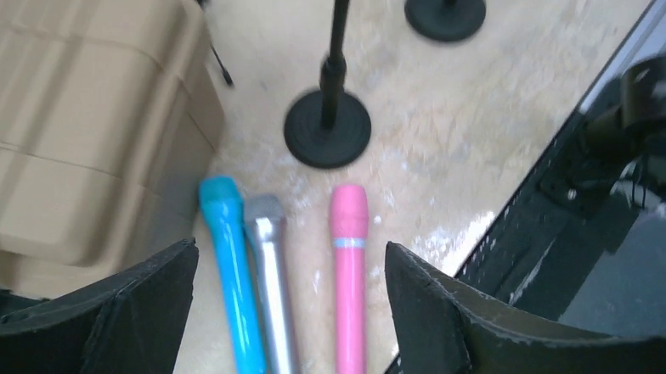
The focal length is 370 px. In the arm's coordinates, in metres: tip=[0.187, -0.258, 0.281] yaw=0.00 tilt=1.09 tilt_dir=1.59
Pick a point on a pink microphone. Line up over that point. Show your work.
Pink microphone: at (349, 205)
Where the gripper would land: (307, 269)
Offset right in the picture ≈ 0.047 m
Offset up in the picture ≈ 0.068 m
Picture right, in the arm's axes = (cos(yaw), sin(yaw)) = (cos(0.00), sin(0.00)) = (1.000, 0.000)
Picture up, in the arm's axes = (-sin(yaw), cos(yaw)) = (0.000, 1.000)
Move = offset right · picture right + offset up · picture up = 0.047 · (1.000, 0.000) + 0.068 · (0.000, 1.000) = (0.047, 0.068) m
New position = tip + move = (0.187, -0.258) + (0.047, 0.068) = (0.234, -0.190) m
Length of the move = √(0.047² + 0.068²) = 0.083 m
Lined up already (within 0.02 m)? 0.083 ≥ 0.02, so no
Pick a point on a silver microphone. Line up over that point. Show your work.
Silver microphone: at (264, 214)
Where the gripper would land: (307, 269)
Offset right in the picture ≈ -0.045 m
Offset up in the picture ≈ 0.056 m
Picture right, in the arm's axes = (cos(yaw), sin(yaw)) = (cos(0.00), sin(0.00)) = (1.000, 0.000)
Picture up, in the arm's axes = (-sin(yaw), cos(yaw)) = (0.000, 1.000)
Move = offset right · picture right + offset up · picture up = -0.045 · (1.000, 0.000) + 0.056 · (0.000, 1.000) = (-0.045, 0.056) m
New position = tip + move = (0.187, -0.258) + (-0.045, 0.056) = (0.142, -0.202) m
Length of the move = √((-0.045)² + 0.056²) = 0.072 m
Lined up already (within 0.02 m)? 0.072 ≥ 0.02, so no
